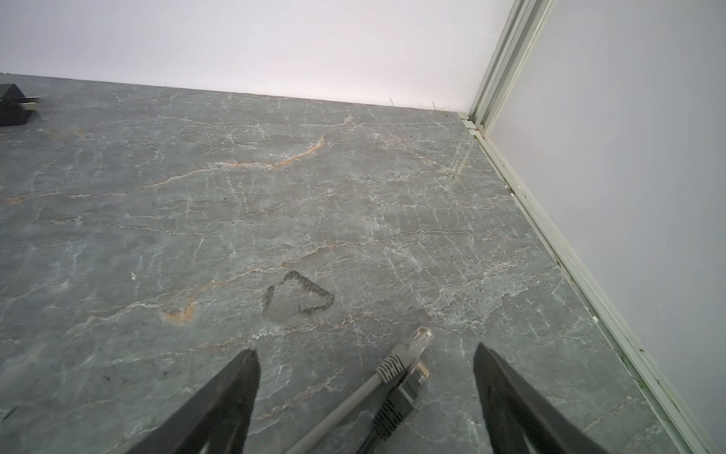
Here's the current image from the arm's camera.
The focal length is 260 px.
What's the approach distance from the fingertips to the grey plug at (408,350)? 4.5 cm
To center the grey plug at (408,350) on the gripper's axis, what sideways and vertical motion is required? right by 2.8 cm, then down by 5.3 cm
